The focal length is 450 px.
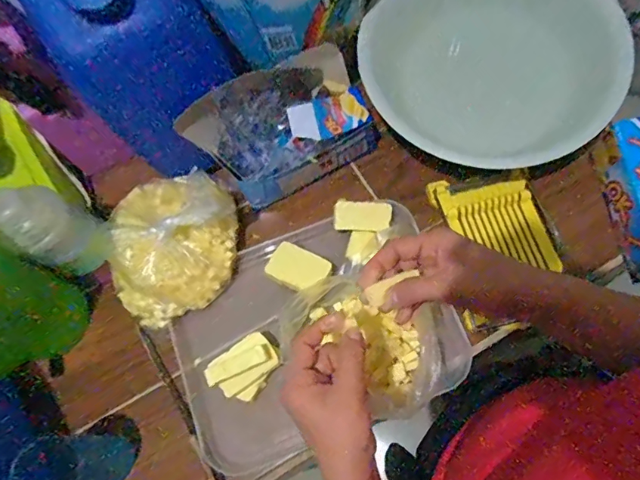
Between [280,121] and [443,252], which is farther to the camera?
[280,121]

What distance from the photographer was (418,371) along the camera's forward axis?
427 millimetres

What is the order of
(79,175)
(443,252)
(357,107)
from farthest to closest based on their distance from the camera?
(79,175) > (357,107) > (443,252)

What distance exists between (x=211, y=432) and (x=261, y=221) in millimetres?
253

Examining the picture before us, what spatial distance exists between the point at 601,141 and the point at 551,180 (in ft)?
0.222

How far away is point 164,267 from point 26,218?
0.128 meters

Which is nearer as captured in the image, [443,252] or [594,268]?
[443,252]

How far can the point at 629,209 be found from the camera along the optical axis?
46.9cm

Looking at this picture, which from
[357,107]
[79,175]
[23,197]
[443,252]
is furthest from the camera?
[79,175]

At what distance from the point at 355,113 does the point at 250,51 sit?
0.128m

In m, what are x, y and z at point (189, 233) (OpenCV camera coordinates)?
(-0.140, -0.004, 0.533)

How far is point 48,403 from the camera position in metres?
0.527

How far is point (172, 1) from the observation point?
0.510m

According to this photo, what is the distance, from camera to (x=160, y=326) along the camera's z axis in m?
0.544

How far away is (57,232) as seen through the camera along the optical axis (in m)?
0.510

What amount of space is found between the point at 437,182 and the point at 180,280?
1.059ft

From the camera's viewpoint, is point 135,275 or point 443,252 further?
point 135,275

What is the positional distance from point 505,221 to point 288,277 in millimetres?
264

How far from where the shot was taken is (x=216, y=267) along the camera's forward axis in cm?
53.7

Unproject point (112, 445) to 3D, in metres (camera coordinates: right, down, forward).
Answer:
(-0.232, 0.238, 0.533)

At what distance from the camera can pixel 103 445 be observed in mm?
529

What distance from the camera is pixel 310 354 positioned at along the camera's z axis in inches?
13.93

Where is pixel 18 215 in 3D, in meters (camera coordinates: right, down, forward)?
(-0.283, -0.019, 0.488)
